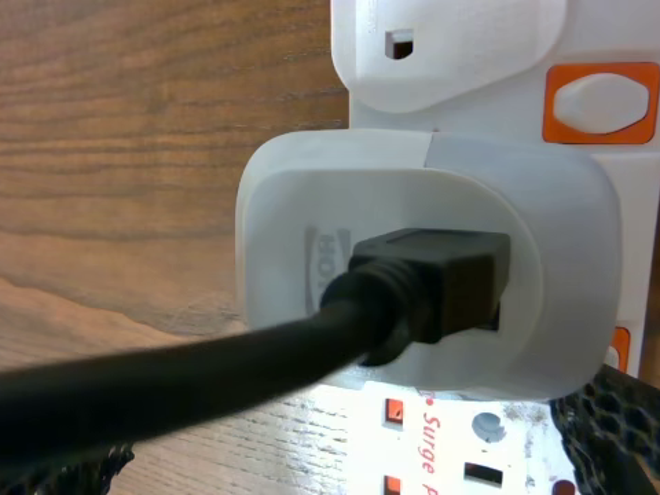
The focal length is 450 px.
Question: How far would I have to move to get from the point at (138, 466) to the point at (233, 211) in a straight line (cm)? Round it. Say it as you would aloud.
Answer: Thirteen centimetres.

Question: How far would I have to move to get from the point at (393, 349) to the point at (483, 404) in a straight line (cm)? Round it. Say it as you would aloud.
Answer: Eight centimetres.

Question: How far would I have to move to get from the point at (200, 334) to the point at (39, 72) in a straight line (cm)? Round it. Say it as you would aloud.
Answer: Thirteen centimetres.

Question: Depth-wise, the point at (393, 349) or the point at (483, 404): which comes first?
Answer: The point at (393, 349).

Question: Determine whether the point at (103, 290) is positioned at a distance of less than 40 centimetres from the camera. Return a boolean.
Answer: True

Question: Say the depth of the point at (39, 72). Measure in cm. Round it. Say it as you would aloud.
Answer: Eighteen centimetres.

